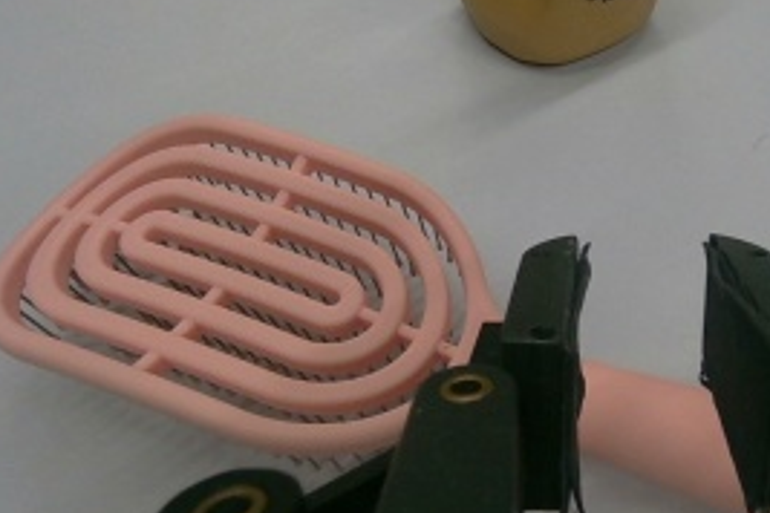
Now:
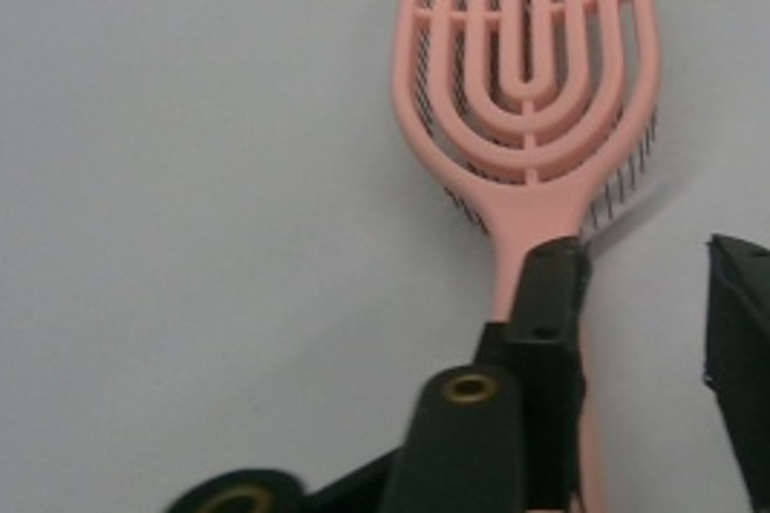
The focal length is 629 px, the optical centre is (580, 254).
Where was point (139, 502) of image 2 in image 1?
out of view
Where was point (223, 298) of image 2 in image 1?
[93, 476]
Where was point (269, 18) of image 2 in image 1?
hidden
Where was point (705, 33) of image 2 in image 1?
[647, 183]
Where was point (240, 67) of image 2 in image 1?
hidden
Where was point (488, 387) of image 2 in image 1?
on the gripper
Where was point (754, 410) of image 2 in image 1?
on the gripper
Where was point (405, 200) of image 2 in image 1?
hidden
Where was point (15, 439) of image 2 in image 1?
out of view
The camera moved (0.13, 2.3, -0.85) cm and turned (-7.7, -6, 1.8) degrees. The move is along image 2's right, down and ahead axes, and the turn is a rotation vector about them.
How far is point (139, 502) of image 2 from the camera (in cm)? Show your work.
In image 1: out of view, so can't triangulate
Estimated depth ≈ 14.7 cm
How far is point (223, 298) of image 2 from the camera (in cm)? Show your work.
In image 1: (93, 476)
Lens distortion: small
Without the rotation = (93, 476) rotated by (7.7, 6, -1.8) degrees = (211, 386)
Shift in y = 386 − 298 = 88 px
Pixels from centre = 386 − 254 = 132 px
Depth = (focal length × move down − pixels from centre × move ahead) / shift = (629 × 2.3 − 132 × (-0.85)) / 88 = (1446.7 − (-112.2)) / 88 = 1558.9 / 88 = 17.7 cm
